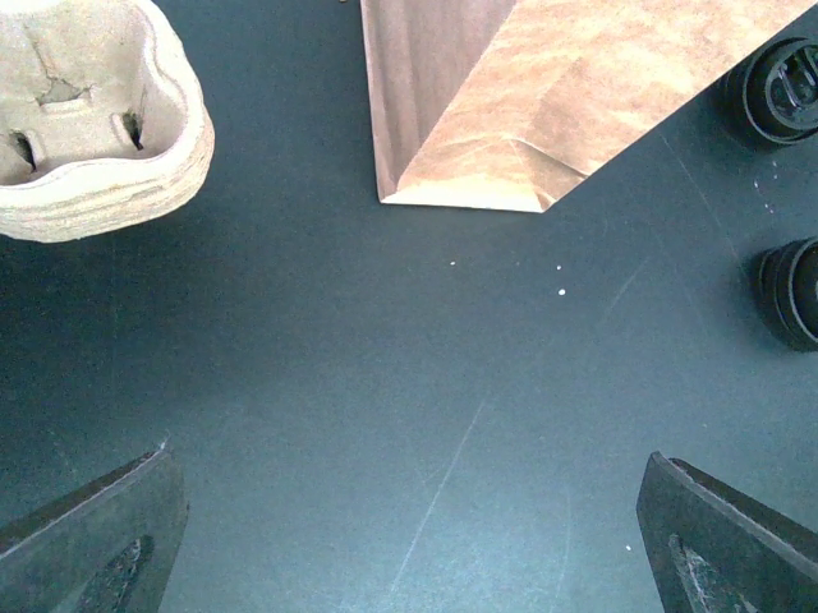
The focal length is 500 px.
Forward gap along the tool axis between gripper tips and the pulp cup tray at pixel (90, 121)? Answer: 17.6 cm
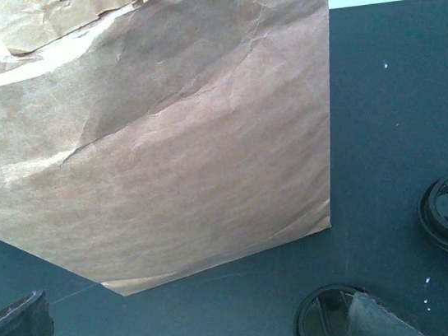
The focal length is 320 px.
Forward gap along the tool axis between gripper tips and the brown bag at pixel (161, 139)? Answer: 10.0 cm
